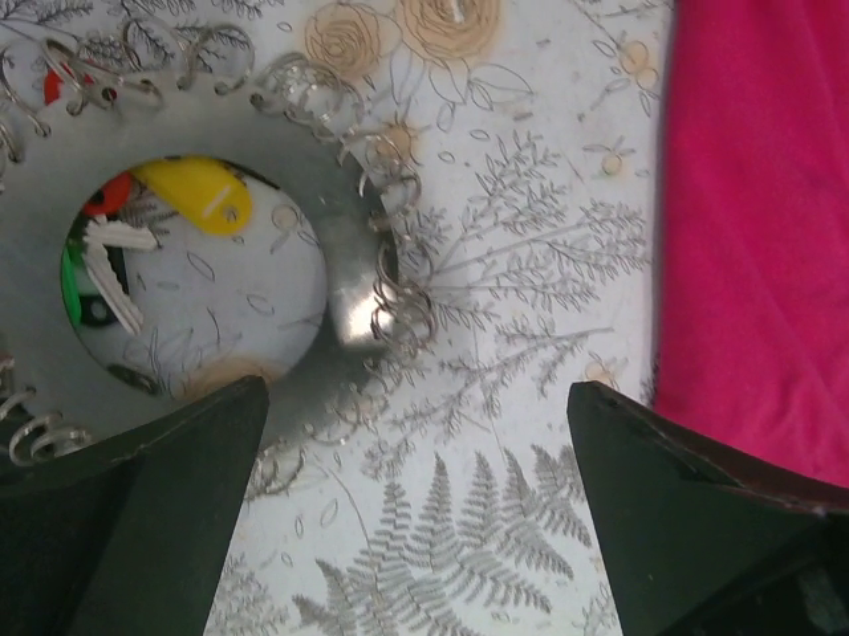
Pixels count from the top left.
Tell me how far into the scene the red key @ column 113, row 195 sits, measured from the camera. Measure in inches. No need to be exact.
The camera is 7 inches from the red key @ column 113, row 195.
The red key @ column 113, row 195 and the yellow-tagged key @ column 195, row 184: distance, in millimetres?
I'd say 26 millimetres.
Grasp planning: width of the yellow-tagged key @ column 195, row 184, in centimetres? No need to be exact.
About 2 centimetres, judging by the image.
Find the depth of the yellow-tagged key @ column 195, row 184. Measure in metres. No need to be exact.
It's about 0.18 metres away.
